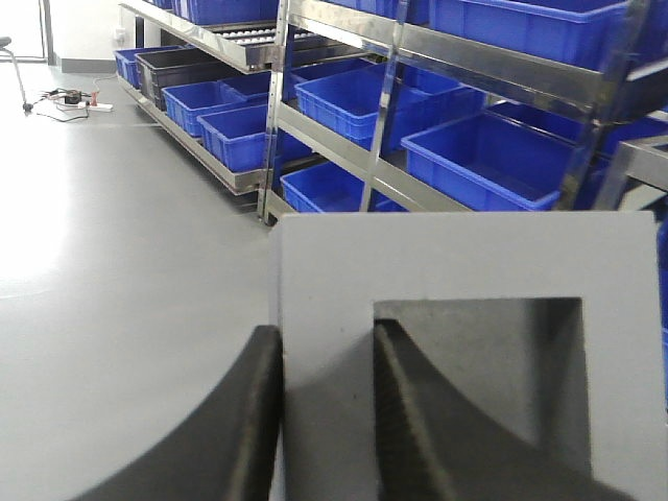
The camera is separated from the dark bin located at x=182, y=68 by 2.89 meters.
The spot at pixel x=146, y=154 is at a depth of 2.92 meters.
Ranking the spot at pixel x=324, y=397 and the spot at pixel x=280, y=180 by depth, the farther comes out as the spot at pixel x=280, y=180.
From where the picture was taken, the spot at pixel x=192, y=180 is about 2.71 meters away.
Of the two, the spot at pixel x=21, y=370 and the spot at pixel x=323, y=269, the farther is the spot at pixel x=21, y=370.
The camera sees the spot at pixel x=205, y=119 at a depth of 2.45 meters.
